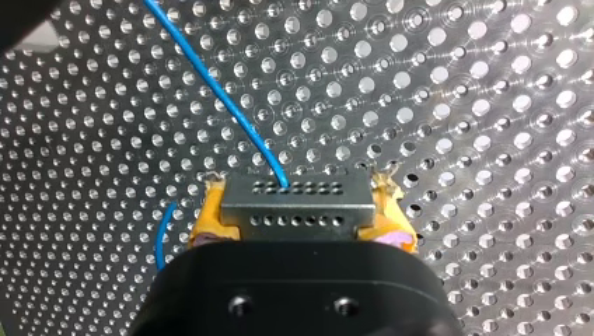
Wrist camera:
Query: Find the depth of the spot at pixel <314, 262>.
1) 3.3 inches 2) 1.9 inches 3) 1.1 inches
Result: 1
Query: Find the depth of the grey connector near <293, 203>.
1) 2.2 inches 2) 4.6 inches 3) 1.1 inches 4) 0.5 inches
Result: 2
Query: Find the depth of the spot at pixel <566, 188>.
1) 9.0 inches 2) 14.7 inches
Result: 1
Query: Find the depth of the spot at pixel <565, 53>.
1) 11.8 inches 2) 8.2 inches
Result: 2
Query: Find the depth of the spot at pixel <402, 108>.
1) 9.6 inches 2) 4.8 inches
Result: 1
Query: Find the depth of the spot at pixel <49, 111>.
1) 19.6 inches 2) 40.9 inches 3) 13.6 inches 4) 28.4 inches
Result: 3
